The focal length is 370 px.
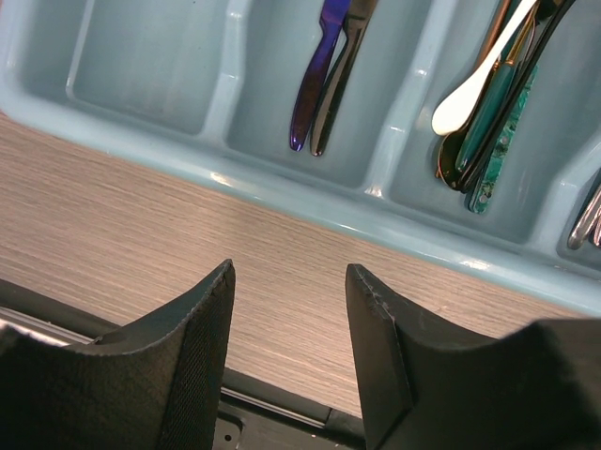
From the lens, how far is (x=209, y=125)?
259 mm

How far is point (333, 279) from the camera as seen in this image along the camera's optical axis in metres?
0.314

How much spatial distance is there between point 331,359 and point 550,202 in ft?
0.679

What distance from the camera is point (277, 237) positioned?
0.315 metres

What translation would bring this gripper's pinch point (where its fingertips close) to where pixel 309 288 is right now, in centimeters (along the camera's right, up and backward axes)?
(1.0, -3.4, -16.7)

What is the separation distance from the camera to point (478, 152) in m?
0.273

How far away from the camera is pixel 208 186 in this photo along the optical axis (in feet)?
0.740

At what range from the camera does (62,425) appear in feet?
0.142

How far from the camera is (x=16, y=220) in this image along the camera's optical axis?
0.333 meters

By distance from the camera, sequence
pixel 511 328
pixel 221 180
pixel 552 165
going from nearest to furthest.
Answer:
pixel 221 180 → pixel 552 165 → pixel 511 328

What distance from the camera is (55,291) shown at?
33.6 centimetres

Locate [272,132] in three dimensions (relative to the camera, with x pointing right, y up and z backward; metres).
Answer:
(-0.023, 0.077, -0.300)

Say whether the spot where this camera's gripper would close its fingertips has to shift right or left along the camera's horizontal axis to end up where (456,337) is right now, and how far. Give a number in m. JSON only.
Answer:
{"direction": "right", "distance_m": 0.035}

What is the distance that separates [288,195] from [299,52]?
0.143 m

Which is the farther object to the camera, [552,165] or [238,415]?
[238,415]

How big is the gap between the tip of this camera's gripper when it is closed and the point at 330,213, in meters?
0.075

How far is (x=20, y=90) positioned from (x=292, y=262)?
0.733ft

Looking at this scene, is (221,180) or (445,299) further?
(445,299)

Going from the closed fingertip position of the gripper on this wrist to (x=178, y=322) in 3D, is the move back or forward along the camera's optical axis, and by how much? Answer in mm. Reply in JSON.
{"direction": "back", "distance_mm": 61}

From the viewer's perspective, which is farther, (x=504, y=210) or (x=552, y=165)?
(x=504, y=210)

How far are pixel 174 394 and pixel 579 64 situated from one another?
0.323 m

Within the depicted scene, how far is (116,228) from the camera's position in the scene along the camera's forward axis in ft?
1.069

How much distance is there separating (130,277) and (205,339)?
0.263 m

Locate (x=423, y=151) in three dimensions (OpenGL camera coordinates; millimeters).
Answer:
(96, 59, -287)

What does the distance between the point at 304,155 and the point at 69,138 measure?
16.5 cm

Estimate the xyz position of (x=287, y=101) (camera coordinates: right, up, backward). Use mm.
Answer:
(-11, 101, -297)

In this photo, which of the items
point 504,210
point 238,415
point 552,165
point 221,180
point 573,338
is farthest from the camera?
point 238,415
